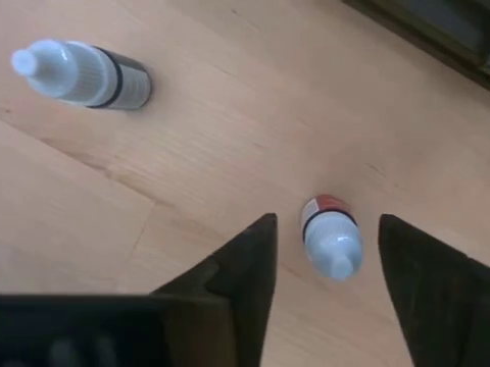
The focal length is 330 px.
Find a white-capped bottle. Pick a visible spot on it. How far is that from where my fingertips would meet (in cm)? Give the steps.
Where the fingertips would meet: at (327, 240), depth ≈ 10.9 cm
White-capped bottle: at (77, 72), depth ≈ 8.5 cm
Forward = object depth − fingertip depth = 8.5 − 10.9 = -2.4 cm
Right of the fingertips ≈ -6.7 cm
Down from the fingertips ≈ -4.7 cm
Total distance = √(forward² + right² + down²) = √((-2.4)² + (-6.7)² + (-4.7)²) = 8.5 cm
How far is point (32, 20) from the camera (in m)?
0.119
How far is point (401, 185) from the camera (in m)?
0.132
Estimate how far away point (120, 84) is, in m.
0.101
